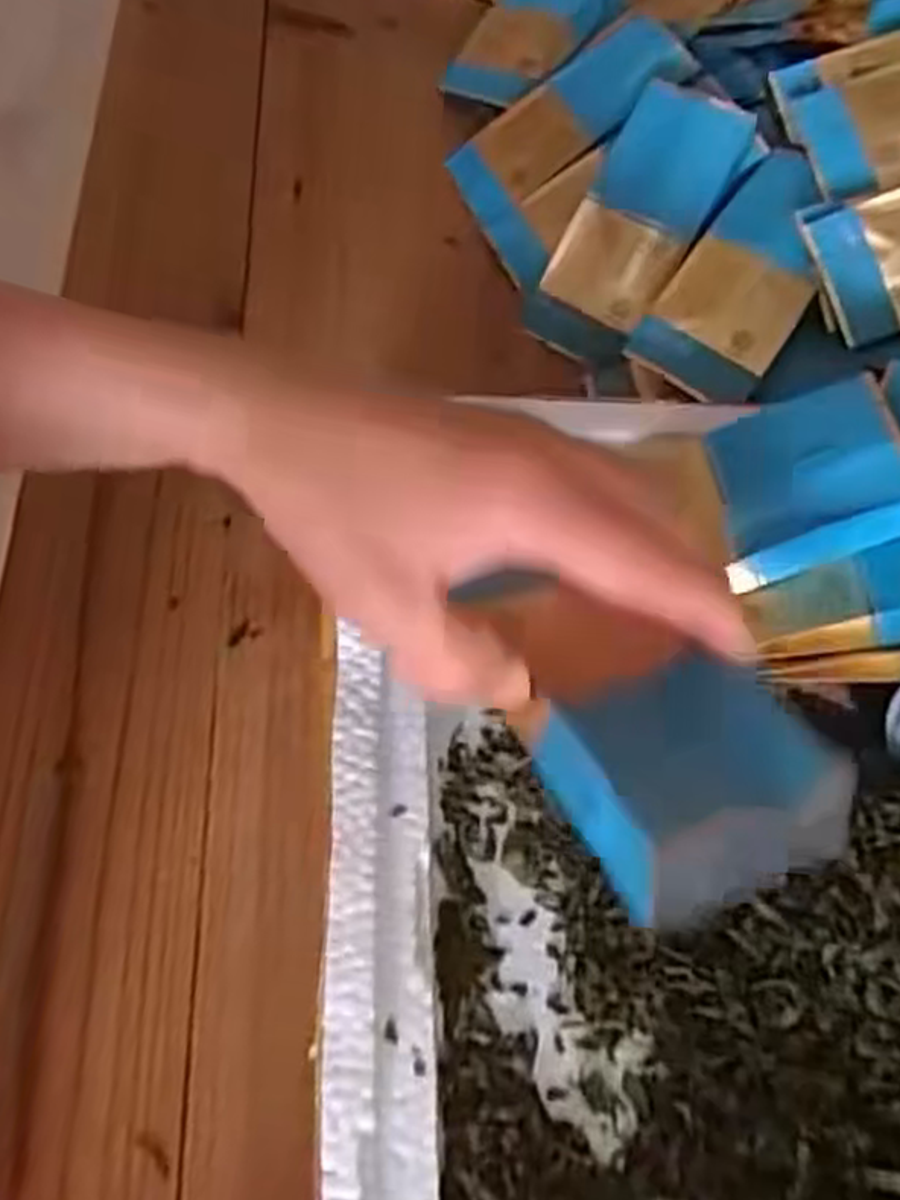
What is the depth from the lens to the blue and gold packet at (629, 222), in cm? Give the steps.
Edge pixels: (721, 100), (552, 346)
Real size across the view ≈ 13.5 cm
Size in the image = √((721 − 552)² + (346 − 100)²) = 298 px
Focal length ≈ 1060 px
Depth = focal length × real size ÷ size in the image = 1060 × 13.5 ÷ 298 = 48.0 cm
